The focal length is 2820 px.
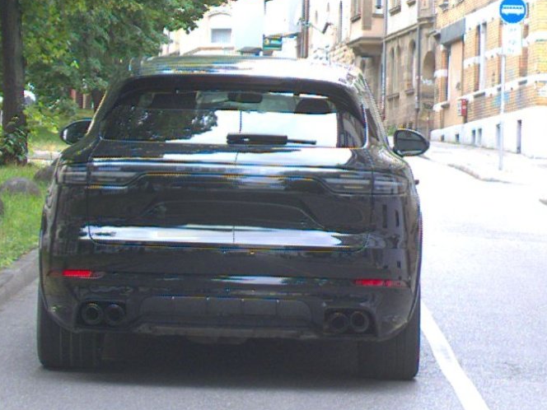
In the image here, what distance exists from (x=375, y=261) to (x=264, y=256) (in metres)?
0.53

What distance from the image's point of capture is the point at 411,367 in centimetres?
1401

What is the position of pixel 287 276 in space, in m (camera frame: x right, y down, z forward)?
(0.06, 0.34, 13.48)

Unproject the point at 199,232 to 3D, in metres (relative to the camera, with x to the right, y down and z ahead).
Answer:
(-0.35, 0.13, 13.25)

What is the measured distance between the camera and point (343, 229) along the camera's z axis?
44.3ft

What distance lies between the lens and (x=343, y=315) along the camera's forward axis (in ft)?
43.9

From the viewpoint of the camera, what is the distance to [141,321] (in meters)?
14.1

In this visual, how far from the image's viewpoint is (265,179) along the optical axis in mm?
13426

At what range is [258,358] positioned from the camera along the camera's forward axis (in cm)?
1395

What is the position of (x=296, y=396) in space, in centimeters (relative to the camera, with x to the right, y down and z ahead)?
(11, 95, 1408)

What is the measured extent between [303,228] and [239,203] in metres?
0.34

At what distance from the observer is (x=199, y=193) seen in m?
13.4

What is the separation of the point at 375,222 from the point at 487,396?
4.56 feet

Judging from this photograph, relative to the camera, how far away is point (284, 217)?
13.5m

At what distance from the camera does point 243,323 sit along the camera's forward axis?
527 inches
